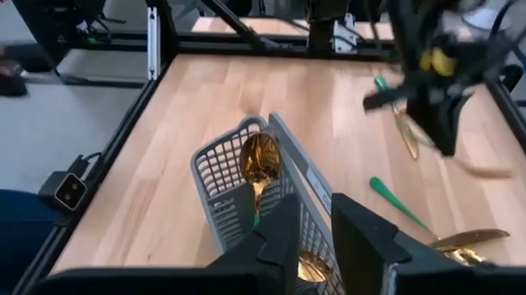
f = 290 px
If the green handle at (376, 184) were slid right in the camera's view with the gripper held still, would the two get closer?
no
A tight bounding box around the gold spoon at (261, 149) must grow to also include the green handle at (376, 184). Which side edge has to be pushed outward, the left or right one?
right
